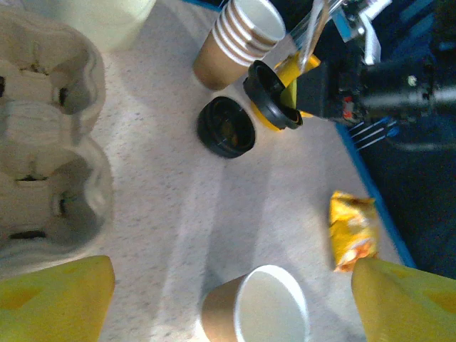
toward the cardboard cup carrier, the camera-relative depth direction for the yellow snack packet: closer
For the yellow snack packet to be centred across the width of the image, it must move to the left.
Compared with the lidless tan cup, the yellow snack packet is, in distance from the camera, farther.
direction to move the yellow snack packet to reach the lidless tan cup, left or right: left
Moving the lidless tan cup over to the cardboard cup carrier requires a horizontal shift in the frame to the left.
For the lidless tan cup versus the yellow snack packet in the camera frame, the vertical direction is down.
